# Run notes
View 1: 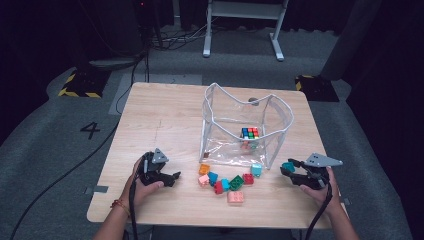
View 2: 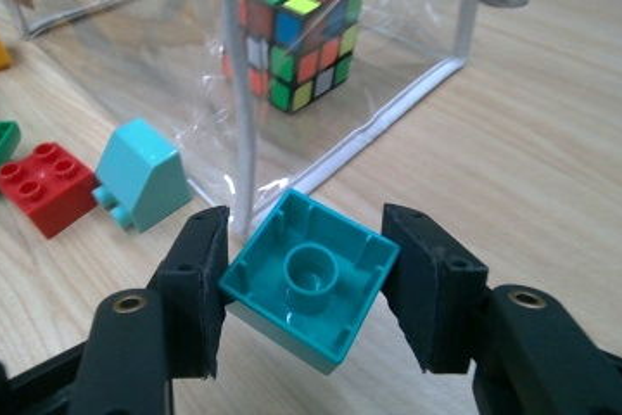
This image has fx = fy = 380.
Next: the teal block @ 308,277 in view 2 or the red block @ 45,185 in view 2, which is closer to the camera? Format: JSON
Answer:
{"result": "teal block"}
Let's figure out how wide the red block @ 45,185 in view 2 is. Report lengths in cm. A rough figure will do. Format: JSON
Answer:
{"result_cm": 3}
